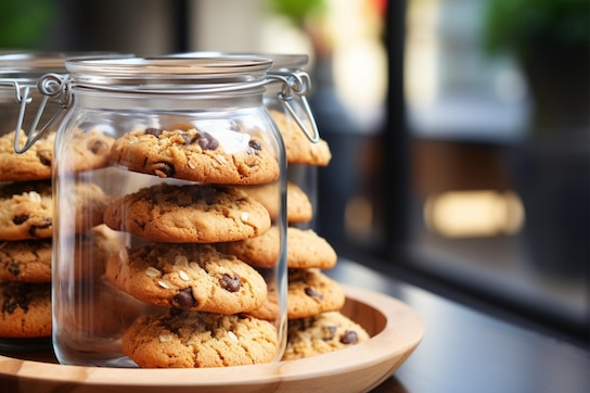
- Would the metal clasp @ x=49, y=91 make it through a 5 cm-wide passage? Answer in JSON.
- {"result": true}
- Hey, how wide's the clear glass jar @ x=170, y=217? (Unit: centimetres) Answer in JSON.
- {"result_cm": 11}
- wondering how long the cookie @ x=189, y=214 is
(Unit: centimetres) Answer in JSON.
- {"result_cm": 8}
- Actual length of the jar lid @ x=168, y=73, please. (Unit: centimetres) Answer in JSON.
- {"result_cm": 10}
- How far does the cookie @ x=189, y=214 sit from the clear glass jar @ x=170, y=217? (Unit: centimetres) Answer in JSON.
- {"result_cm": 1}
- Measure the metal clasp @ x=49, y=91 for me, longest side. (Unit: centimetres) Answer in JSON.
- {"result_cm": 5}
